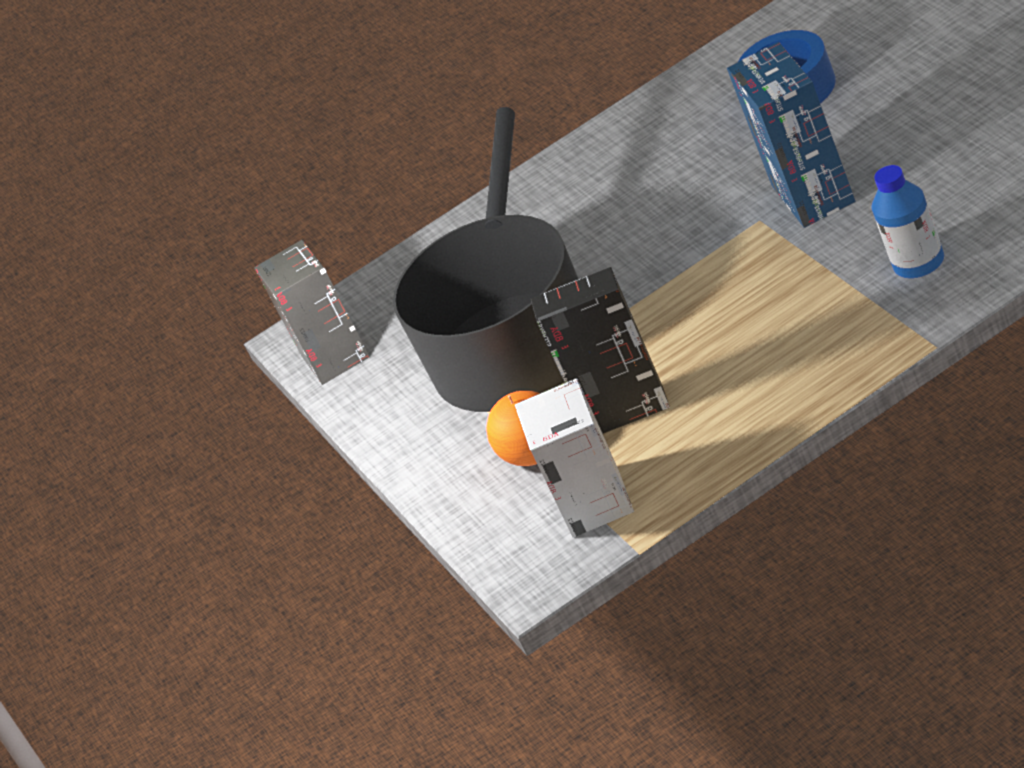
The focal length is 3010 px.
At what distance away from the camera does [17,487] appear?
454.8 cm

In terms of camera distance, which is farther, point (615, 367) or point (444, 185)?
point (444, 185)

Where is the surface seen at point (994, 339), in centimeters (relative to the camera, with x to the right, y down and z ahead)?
(64.4, -5.9, 401.3)

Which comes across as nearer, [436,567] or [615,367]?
[615,367]

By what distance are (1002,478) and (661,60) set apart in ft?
4.031

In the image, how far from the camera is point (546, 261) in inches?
132.54

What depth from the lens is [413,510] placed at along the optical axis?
10.528ft

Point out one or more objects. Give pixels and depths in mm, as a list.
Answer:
- box (312, 312): 3378 mm

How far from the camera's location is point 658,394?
3171 millimetres

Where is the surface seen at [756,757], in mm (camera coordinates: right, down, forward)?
(293, 448, 3606)

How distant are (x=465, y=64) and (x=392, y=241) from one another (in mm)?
448

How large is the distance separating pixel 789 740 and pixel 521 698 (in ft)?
1.273

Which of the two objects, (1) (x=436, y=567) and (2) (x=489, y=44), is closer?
(1) (x=436, y=567)

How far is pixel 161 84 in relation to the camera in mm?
5292

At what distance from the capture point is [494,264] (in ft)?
11.134

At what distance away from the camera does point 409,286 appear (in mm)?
3342

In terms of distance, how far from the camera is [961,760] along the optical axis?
3.489m

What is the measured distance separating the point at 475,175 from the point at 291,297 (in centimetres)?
140.9
